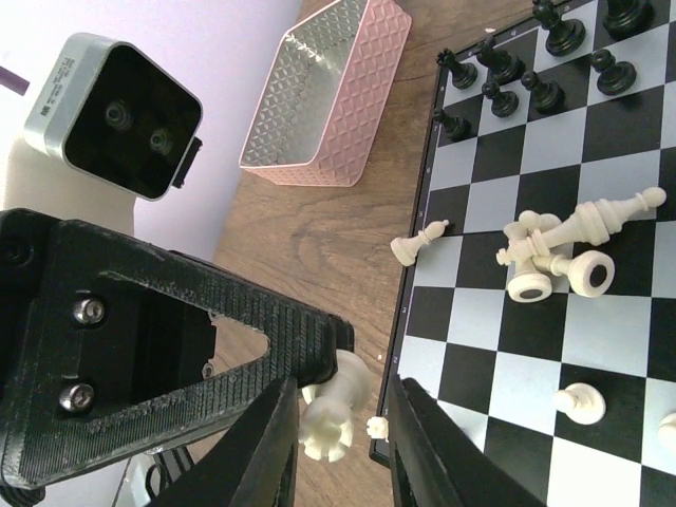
**Guess how far the spot at <306, 260> is from the lens. I need it in millimetres. Just the number.**
402

**Next, the distance between the spot at <227, 106> and the spot at <635, 239>. I need it in millimetres. Just the number.**
603

**What's the depth of the spot at <635, 239> in this frame? I need it in millimetres. Just the number.**
174

